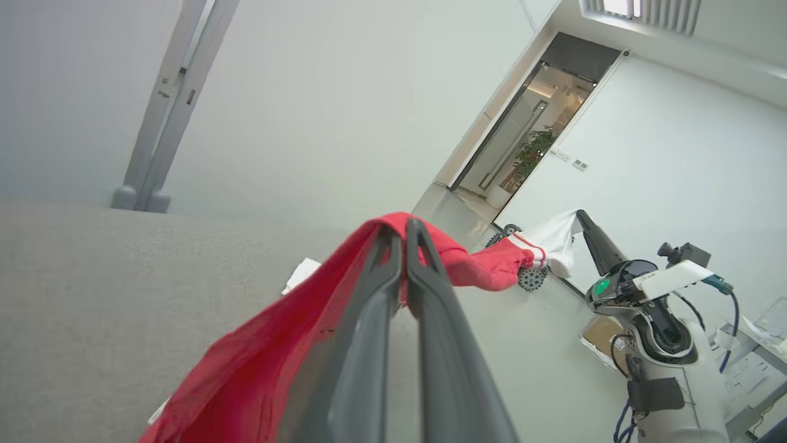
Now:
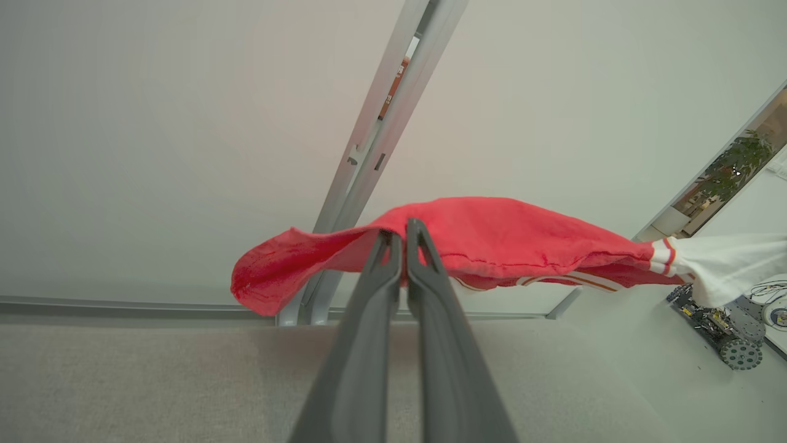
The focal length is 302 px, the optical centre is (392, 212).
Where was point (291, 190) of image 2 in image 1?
[105, 116]
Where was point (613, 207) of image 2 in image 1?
[407, 153]
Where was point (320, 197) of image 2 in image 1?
[136, 125]
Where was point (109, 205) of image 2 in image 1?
out of view
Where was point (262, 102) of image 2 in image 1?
[70, 33]
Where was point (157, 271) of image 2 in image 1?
out of view
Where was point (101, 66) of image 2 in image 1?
out of view
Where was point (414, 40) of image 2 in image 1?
out of view
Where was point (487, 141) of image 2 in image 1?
[287, 87]
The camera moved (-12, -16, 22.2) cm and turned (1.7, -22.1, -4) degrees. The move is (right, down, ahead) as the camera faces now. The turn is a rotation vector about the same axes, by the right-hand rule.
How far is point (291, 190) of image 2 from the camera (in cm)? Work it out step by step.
Match in image 1: (105, 116)
Lens distortion: too large to triangulate
Estimated depth: about 50.5 cm
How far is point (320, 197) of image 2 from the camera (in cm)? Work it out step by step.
Match in image 1: (136, 125)
Lens distortion: too large to triangulate
Estimated depth: about 53.3 cm
